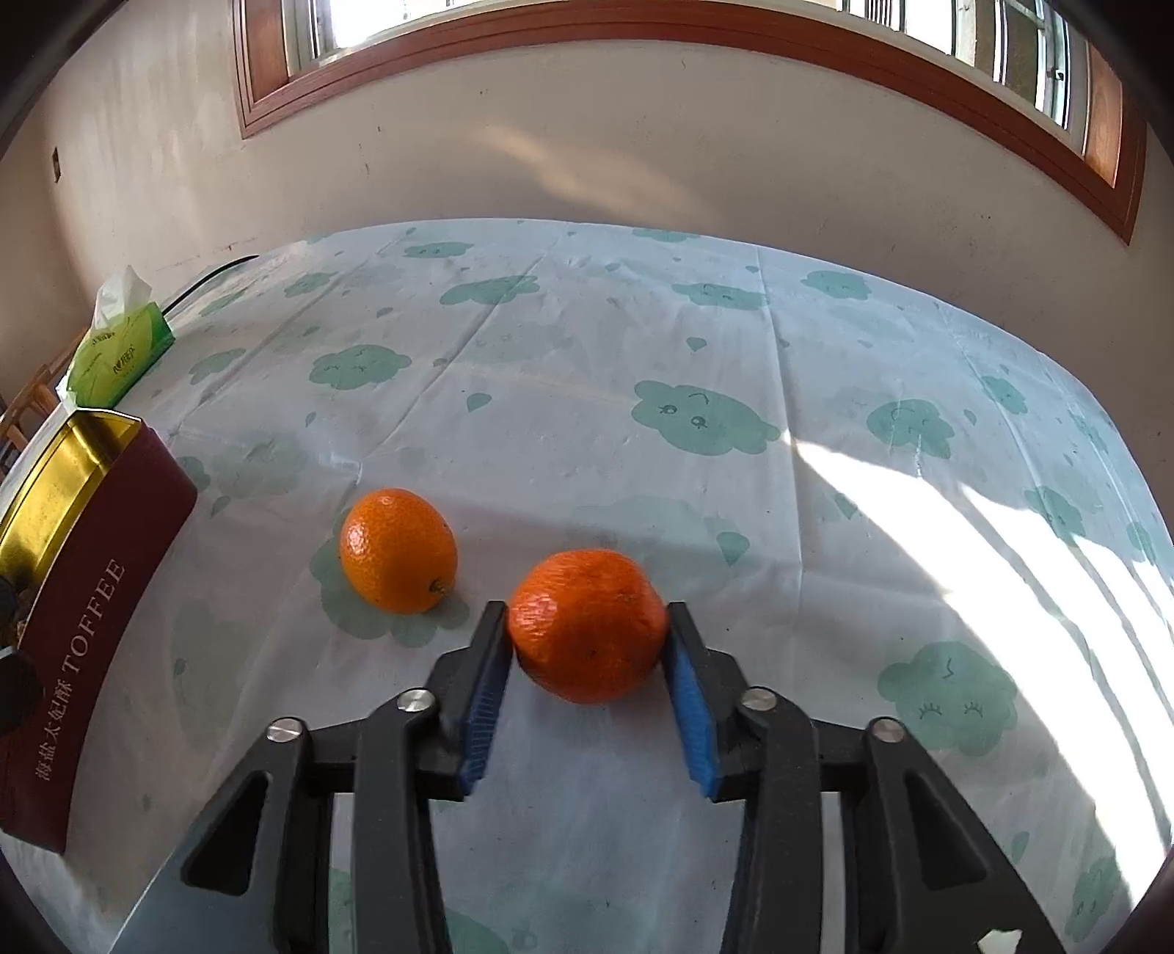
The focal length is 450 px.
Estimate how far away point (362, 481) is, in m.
0.168
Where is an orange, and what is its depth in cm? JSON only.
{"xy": [588, 621], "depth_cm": 9.5}
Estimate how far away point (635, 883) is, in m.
0.083
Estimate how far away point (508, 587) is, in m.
0.140
